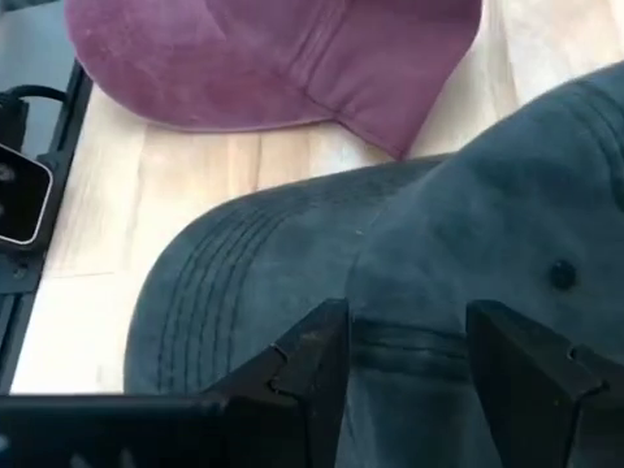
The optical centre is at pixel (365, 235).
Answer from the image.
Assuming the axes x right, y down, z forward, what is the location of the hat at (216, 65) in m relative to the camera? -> [-0.066, -0.075, 0.182]
